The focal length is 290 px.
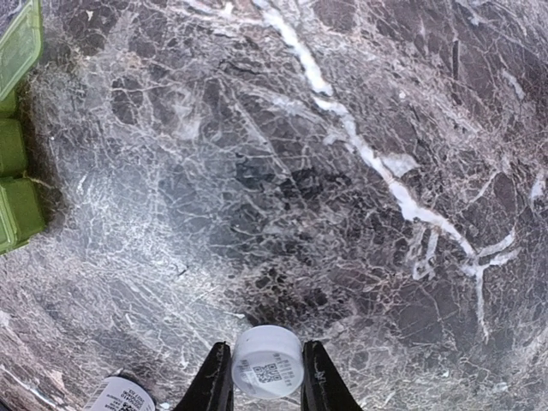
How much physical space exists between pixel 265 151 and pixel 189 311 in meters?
0.070

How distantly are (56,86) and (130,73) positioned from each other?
4.0cm

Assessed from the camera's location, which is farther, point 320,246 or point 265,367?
point 320,246

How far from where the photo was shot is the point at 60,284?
0.382ft

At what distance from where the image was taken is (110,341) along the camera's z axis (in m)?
0.120

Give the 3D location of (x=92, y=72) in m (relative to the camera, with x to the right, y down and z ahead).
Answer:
(-0.070, -0.054, 0.097)

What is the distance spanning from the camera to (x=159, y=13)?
0.298 feet

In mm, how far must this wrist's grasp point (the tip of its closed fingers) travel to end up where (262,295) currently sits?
23

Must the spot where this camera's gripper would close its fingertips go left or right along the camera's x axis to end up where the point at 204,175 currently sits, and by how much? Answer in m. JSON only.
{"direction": "left", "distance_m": 0.022}

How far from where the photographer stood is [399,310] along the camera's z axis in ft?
0.349

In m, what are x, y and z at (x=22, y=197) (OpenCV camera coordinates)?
(-0.104, -0.004, 0.096)

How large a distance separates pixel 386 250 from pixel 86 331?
0.477 ft

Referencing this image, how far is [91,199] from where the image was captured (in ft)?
0.350

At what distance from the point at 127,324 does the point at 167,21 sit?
0.424 feet

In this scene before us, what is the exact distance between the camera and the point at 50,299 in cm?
11.9

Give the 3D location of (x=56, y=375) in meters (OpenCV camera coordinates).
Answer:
(-0.133, 0.107, 0.131)

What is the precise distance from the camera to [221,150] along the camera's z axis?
0.100m

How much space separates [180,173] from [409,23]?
0.336ft

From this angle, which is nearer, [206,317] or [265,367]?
[265,367]

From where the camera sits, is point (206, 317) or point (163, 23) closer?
point (163, 23)

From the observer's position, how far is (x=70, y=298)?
117 millimetres

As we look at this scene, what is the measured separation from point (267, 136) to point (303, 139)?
0.040 feet

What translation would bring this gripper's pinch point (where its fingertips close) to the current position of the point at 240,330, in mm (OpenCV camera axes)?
(-11, -1, 19)

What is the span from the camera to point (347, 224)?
10.2 cm

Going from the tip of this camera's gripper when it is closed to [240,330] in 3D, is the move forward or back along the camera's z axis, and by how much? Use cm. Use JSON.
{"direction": "forward", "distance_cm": 1.9}
